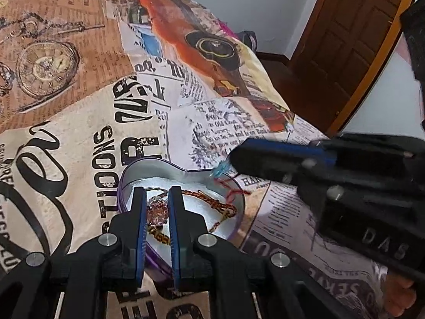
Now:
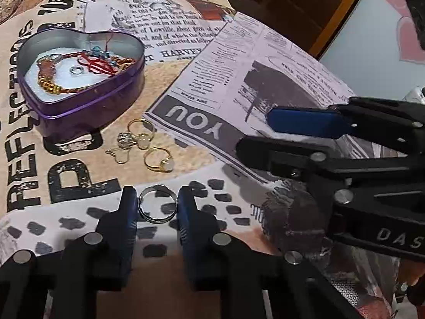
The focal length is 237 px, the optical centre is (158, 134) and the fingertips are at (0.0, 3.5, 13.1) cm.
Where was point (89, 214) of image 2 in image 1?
out of view
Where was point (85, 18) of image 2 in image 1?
[167, 133]
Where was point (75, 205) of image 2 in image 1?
out of view
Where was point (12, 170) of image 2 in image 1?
[129, 314]
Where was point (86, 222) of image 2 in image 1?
out of view
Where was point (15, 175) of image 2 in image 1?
out of view
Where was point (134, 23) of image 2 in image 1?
[214, 141]
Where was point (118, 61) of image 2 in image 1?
[219, 205]
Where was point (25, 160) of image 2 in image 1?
[142, 306]
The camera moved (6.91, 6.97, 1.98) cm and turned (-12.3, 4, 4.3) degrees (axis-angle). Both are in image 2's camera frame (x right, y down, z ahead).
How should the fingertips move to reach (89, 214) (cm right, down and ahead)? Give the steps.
In image 1: out of view, so can't triangulate
Depth: about 11.5 cm
Right of the camera: about -3.6 cm
Down from the camera: about 4.1 cm
From the fingertips = (right, down, depth) - fingertips = (-3.6, 4.1, 11.5) - (0.0, 3.5, 13.1) = (-3.6, 0.6, -1.6) cm
Between the fingers? maybe
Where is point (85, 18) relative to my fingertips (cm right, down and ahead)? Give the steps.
In image 1: (167, 133)
Lens distortion: too large to triangulate
Depth: about 22.5 cm
Right of the camera: about -7.9 cm
Down from the camera: about -12.5 cm
From the fingertips = (right, down, depth) - fingertips = (-7.9, -12.5, 22.5) - (0.0, 3.5, 13.1) = (-7.9, -16.0, 9.4) cm
Between the fingers? no
